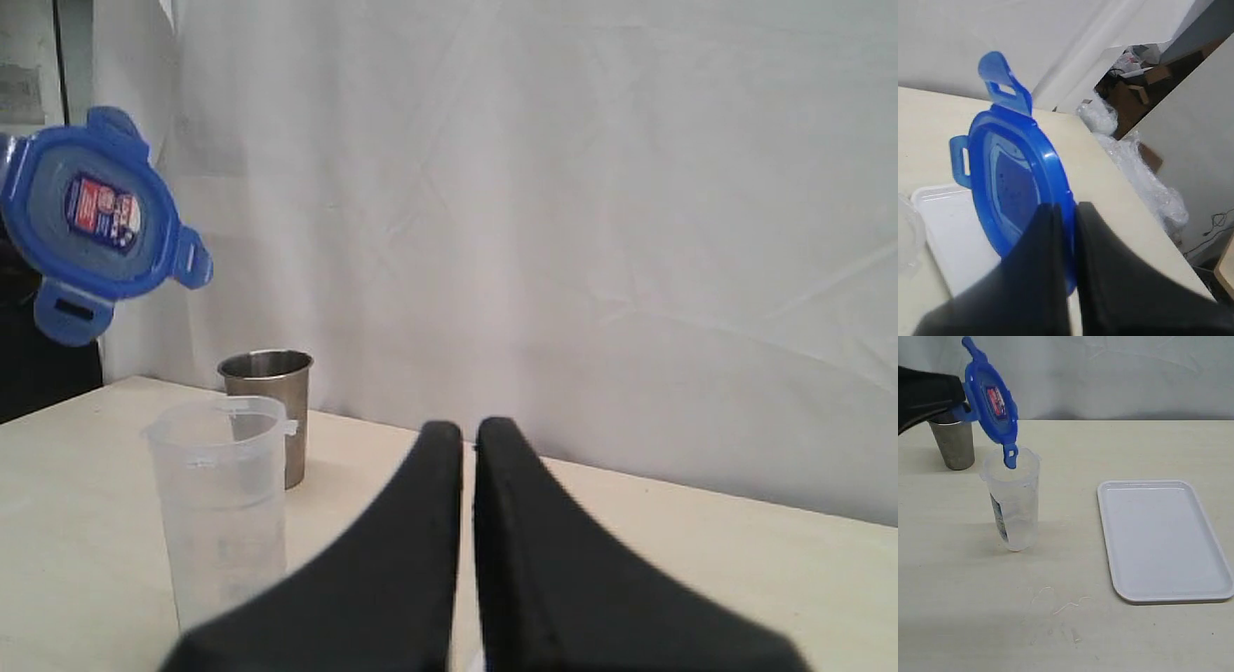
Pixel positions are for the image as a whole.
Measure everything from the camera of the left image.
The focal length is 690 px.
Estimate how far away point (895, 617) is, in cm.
51.9
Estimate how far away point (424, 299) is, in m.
0.819
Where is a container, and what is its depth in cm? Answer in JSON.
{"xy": [226, 506], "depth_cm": 41.0}
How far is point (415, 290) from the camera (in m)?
0.821
